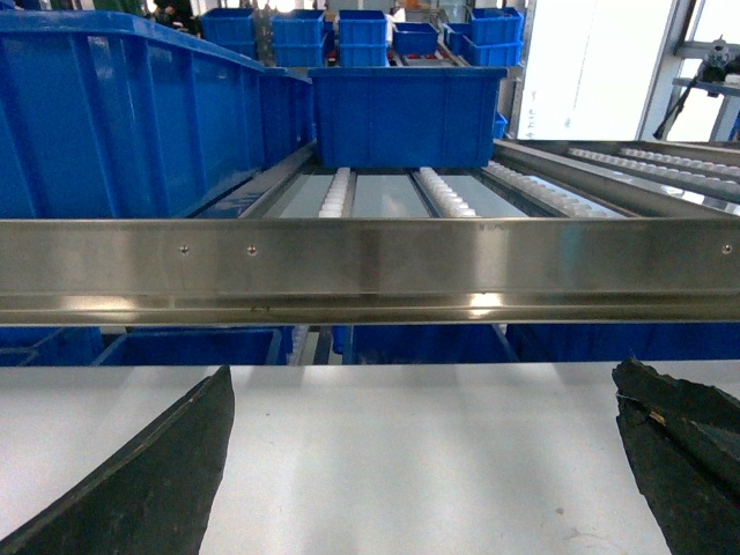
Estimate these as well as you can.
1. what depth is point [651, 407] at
0.089 metres
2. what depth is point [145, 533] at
0.074 metres
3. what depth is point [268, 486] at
0.370 metres
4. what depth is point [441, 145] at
0.864 metres
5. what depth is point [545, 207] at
0.636 metres
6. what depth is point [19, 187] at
0.381 metres
